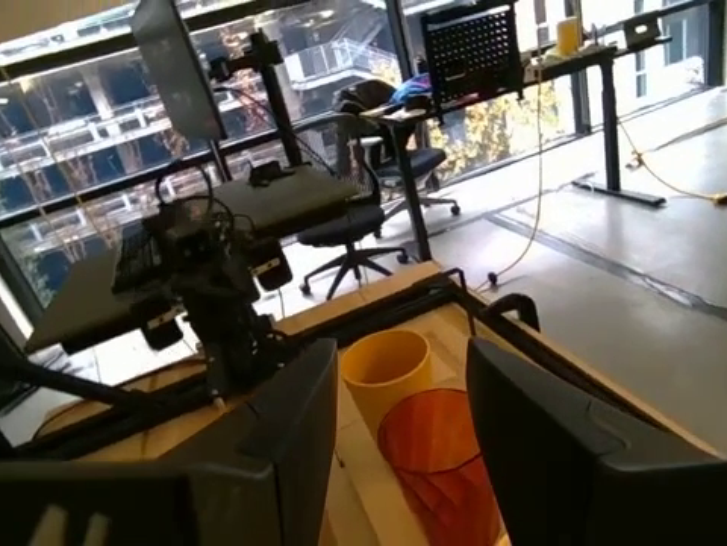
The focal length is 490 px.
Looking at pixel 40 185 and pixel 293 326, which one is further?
pixel 40 185

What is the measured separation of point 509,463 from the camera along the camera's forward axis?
84mm

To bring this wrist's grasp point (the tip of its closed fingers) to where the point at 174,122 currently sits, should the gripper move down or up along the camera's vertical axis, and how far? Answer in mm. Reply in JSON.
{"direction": "up", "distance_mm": 436}

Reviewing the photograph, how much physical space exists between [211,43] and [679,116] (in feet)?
13.684

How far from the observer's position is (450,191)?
14.156 ft

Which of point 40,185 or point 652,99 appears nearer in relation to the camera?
point 40,185

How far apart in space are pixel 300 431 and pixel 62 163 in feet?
13.442

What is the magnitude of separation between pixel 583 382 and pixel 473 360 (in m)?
0.542

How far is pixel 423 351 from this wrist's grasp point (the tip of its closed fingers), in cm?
35.7

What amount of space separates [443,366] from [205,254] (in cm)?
35.7

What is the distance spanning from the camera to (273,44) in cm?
132.7

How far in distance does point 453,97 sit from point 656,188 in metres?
1.768

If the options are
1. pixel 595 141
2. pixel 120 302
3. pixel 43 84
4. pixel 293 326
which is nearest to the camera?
pixel 293 326

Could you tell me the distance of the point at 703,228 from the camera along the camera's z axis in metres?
2.679

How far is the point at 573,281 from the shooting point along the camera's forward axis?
2540 mm

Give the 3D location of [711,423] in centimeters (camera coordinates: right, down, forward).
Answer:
(110.4, 47.9, 155.0)

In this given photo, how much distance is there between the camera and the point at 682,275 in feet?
7.656

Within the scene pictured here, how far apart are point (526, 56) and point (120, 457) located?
2664 mm

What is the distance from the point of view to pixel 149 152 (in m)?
3.592

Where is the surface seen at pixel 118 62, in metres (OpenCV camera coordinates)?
(-1.704, -1.460, 3.396)

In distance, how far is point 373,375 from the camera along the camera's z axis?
0.487 meters

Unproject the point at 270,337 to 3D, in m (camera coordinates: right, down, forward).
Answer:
(-0.159, 0.110, 0.838)

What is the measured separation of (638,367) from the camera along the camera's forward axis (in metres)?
1.859

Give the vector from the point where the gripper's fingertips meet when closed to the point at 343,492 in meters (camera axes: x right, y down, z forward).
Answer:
(-0.033, 0.222, 0.429)

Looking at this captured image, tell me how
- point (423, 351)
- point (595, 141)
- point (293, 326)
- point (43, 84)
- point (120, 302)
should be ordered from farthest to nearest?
point (595, 141), point (43, 84), point (120, 302), point (293, 326), point (423, 351)

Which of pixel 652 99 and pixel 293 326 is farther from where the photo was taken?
pixel 652 99

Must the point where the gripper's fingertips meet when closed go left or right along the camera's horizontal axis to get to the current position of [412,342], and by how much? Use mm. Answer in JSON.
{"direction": "right", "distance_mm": 37}
